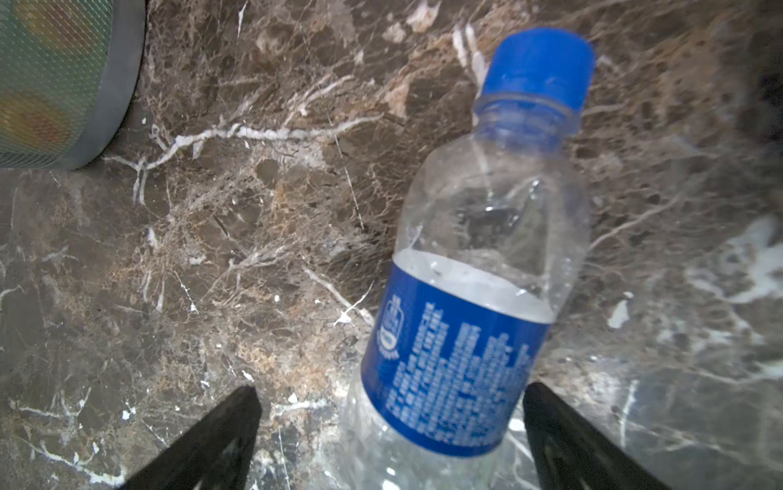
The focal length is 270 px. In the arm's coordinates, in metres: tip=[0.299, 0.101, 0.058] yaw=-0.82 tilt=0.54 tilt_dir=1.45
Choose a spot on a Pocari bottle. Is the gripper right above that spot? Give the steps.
Pocari bottle: pixel (433, 353)
Where the gripper would land: (387, 399)
Gap right in the image: about 0.018 m
Gap up in the image: about 0.023 m
Image right, in the arm's axes = (cos(yaw), sin(yaw)) = (cos(-0.82), sin(-0.82)) = (0.682, -0.731)
Image up, in the arm's axes = (-sin(yaw), cos(yaw)) = (0.731, 0.682)
Move = gap right * image right + gap up * image up = 0.018 * (0.682, -0.731) + 0.023 * (0.731, 0.682) = (0.029, 0.003) m
Goal = tip + move = (0.299, 0.101) + (0.029, 0.003) = (0.328, 0.104) m
Distance to move = sqrt(0.029^2 + 0.003^2) = 0.029 m
Lined up (within 0.02 m)? 0.029 >= 0.02, so no
